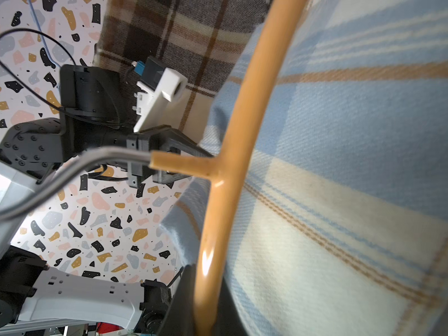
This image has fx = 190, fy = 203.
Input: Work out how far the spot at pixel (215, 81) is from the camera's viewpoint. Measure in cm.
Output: 29.9 cm or so.
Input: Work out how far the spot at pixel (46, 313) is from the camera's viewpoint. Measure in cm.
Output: 29.2 cm or so.
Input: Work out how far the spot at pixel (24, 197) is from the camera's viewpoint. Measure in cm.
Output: 22.9 cm or so.
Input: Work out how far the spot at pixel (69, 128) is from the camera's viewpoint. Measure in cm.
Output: 22.1 cm or so.
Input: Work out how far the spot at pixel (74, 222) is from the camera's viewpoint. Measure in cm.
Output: 59.2 cm or so.
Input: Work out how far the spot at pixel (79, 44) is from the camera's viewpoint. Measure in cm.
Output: 53.3 cm or so.
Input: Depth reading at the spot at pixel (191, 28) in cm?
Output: It's about 28.3 cm away.
